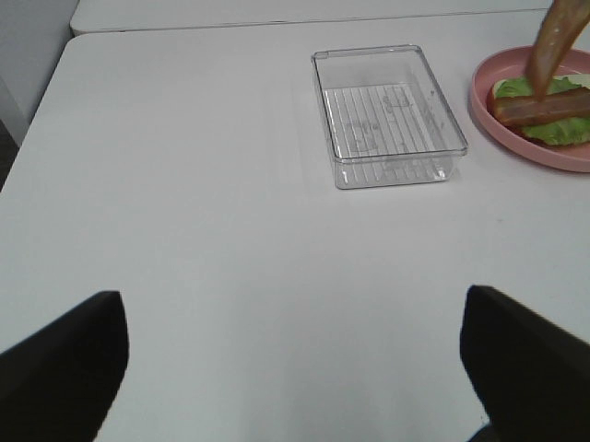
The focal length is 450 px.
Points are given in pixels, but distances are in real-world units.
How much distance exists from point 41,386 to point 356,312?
325mm

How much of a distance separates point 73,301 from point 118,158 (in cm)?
17.5

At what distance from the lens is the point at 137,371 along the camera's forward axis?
0.36 metres

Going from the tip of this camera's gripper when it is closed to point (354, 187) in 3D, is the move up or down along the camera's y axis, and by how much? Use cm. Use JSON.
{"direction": "up", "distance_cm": 4.6}

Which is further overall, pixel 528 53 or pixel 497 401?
pixel 528 53

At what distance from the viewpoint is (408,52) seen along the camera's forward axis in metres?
0.56

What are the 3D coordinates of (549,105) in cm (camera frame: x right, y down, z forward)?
(28.1, -10.5, 50.4)

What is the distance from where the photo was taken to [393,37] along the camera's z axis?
0.67m

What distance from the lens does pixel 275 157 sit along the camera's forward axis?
1.668ft

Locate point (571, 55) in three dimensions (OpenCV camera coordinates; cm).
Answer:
(35.2, -18.4, 58.2)

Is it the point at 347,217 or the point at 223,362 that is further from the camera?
the point at 347,217

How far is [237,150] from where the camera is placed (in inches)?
20.33

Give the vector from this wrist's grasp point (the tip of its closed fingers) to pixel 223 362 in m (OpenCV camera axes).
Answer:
(-0.055, 0.096, 0.239)

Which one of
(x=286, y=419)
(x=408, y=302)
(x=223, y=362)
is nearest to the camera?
(x=286, y=419)

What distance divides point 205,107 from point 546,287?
0.42m

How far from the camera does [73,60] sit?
63.5cm

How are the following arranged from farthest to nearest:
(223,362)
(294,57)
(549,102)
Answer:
(294,57), (549,102), (223,362)

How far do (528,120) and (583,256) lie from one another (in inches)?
6.33

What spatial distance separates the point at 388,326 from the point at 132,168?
0.31 m

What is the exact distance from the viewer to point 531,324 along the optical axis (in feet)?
0.31

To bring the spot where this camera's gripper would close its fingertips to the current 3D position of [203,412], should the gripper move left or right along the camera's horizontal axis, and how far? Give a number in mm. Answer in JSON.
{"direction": "left", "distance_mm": 66}

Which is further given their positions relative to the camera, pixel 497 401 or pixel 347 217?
pixel 347 217

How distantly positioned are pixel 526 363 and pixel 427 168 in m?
0.39

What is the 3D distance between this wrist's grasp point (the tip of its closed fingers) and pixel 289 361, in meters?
0.26

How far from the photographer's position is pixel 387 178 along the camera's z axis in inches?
18.57

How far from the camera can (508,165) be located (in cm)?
49.7

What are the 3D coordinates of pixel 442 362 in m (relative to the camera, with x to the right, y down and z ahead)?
(0.116, 0.126, 0.358)
